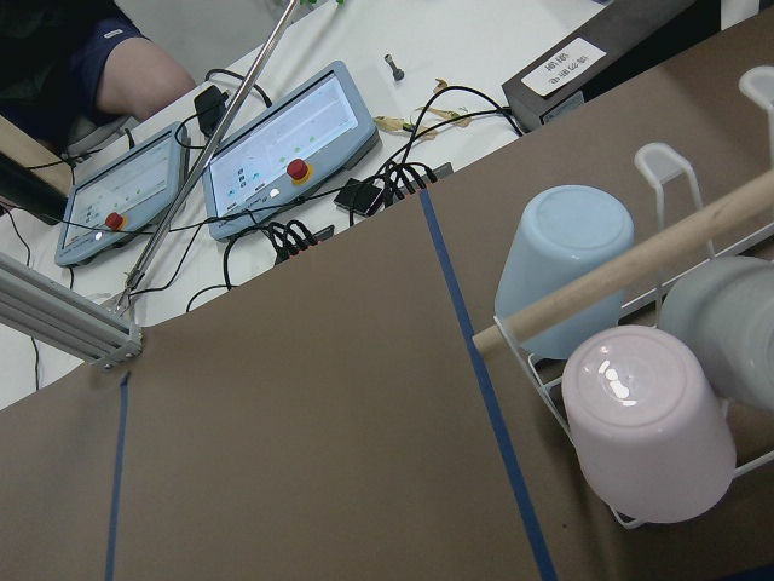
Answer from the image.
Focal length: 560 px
Operator: Length of the cup at (648, 429) (centimeters)?
Robot: around 10.0 centimeters
Operator: Quick check: width of the cup at (648, 429) (centimeters)?
Robot: around 6.3 centimeters
Operator: Can you tell how far the cup at (648, 429) is from the camera (centimeters)?
Robot: around 22.2 centimeters
